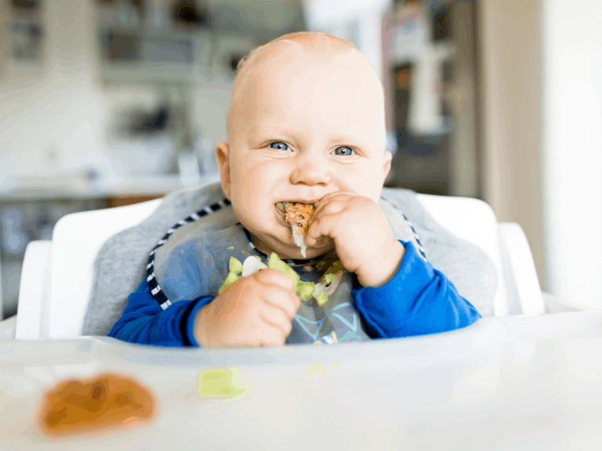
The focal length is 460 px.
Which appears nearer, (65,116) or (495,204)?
(495,204)

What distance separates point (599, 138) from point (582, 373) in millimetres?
1445

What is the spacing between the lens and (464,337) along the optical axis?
334 millimetres

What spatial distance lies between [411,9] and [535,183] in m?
1.05

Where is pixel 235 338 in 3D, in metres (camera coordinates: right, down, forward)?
(-0.05, 0.08, 0.34)

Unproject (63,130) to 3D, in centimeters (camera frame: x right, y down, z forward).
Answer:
(-103, -42, 196)

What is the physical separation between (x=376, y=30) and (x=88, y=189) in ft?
4.61

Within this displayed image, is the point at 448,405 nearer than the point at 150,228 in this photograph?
Yes

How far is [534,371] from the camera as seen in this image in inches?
11.9

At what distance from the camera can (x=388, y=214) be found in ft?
2.10

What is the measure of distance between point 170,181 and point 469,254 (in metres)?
1.57

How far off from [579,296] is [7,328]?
4.73 feet

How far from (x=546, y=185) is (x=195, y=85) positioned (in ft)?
4.74

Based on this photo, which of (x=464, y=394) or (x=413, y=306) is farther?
(x=413, y=306)

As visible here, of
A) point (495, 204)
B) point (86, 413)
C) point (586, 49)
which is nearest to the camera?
point (86, 413)

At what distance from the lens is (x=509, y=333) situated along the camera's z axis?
362 millimetres

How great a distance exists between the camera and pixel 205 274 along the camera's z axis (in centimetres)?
52

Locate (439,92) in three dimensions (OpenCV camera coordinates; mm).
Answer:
(612, -590, 2090)

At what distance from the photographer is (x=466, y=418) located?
249 millimetres

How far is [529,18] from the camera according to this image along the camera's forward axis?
4.81 ft

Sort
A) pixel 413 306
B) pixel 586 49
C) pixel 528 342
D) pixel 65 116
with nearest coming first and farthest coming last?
pixel 528 342
pixel 413 306
pixel 586 49
pixel 65 116

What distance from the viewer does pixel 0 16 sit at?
1822mm

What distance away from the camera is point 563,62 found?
150cm
